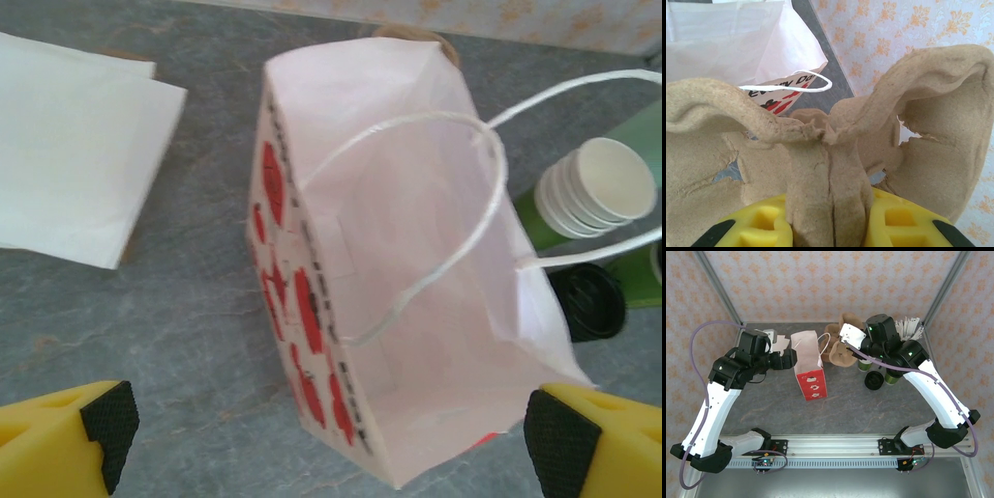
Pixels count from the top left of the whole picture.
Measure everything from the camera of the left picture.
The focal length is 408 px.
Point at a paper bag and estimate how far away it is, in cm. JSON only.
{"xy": [413, 270], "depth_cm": 34.3}
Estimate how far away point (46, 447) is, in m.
0.066
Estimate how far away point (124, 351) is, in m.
0.387
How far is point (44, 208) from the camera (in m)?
0.352
